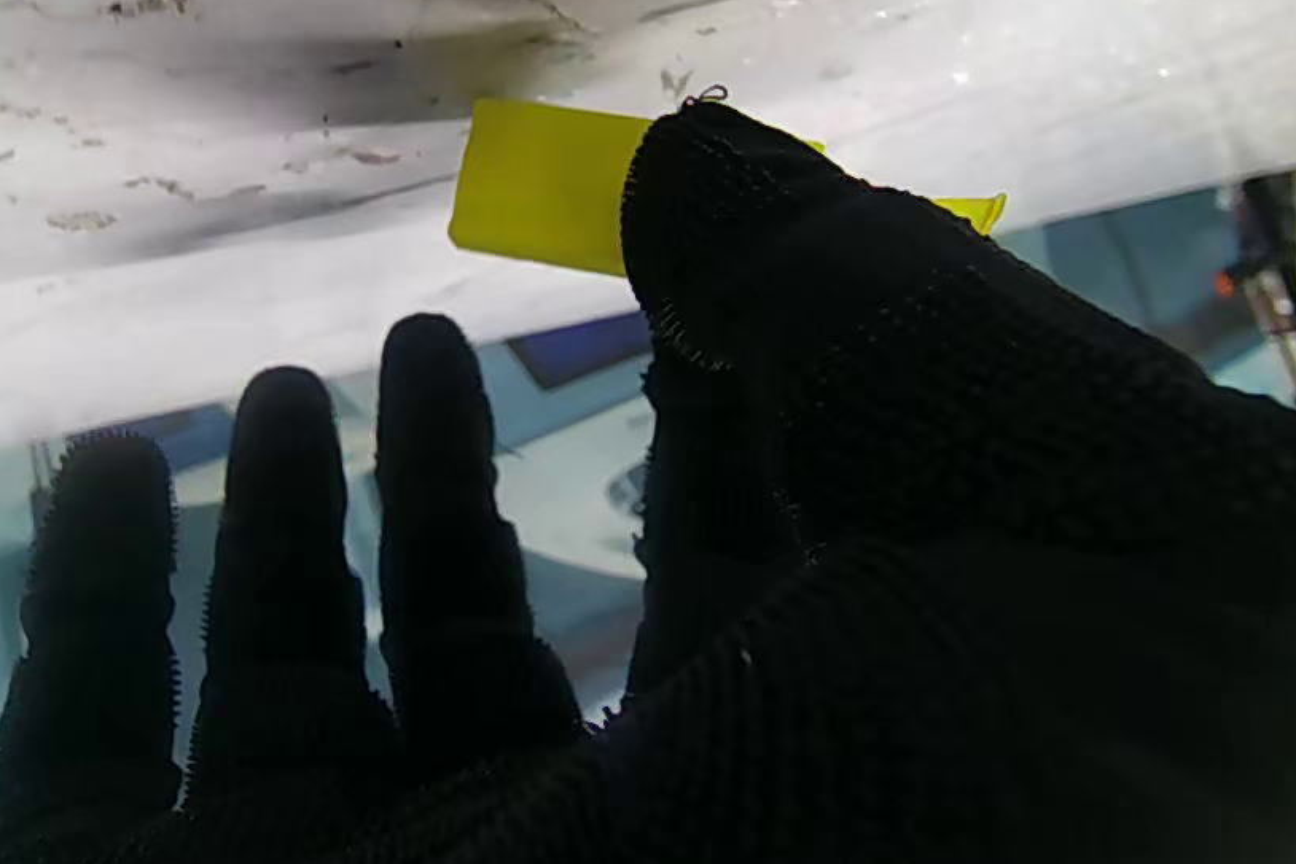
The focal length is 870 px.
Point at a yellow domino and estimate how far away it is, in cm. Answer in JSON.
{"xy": [540, 188], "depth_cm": 11.1}
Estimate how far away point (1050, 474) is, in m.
0.06
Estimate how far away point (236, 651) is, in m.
0.12
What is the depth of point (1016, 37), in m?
0.15
